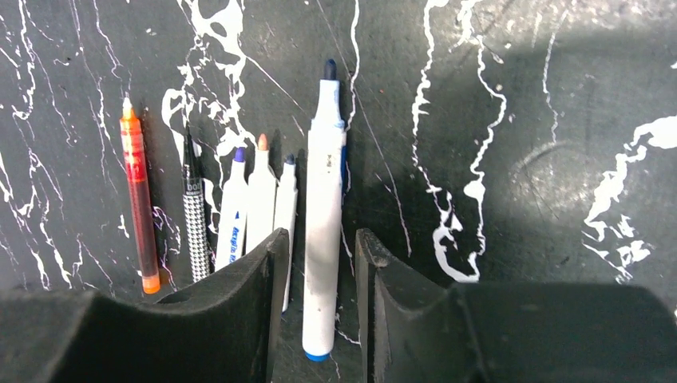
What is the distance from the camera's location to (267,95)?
15.1 cm

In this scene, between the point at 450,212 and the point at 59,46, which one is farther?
the point at 59,46

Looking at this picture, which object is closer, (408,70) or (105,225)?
(408,70)

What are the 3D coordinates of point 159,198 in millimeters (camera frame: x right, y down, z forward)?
(-105, 2, 200)

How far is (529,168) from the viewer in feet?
0.388

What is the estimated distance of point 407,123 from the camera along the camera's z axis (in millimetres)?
130

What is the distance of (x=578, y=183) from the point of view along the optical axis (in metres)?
0.114

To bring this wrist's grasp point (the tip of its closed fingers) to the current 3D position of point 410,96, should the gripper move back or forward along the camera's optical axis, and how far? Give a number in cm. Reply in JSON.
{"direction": "back", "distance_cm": 2.3}

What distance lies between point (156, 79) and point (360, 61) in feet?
0.360

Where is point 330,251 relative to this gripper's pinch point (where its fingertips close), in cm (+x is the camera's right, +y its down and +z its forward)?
(0.4, 0.7, 0.1)

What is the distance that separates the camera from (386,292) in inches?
3.06

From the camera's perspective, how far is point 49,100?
21.4 centimetres

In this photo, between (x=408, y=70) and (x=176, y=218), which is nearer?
(x=408, y=70)

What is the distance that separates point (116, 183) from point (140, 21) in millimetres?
99

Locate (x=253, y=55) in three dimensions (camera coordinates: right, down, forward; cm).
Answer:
(-3.7, -6.0, 14.7)

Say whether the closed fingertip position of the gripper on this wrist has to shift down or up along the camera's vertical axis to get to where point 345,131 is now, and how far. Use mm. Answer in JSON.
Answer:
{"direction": "up", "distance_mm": 44}

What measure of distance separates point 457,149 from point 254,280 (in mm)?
84

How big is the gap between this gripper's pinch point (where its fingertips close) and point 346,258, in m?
0.020

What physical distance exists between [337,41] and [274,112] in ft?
0.135

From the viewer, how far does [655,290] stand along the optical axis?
0.374ft

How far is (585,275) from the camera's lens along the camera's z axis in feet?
0.398

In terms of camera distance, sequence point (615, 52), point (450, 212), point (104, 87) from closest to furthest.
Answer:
point (615, 52) → point (450, 212) → point (104, 87)

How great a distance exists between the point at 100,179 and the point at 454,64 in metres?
0.219

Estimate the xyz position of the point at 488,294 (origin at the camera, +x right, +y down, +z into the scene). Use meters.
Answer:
(0.015, 0.010, 0.034)

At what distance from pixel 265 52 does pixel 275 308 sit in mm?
102

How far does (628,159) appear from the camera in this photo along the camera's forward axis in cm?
10.6

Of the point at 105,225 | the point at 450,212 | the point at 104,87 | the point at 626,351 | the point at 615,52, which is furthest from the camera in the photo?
the point at 105,225
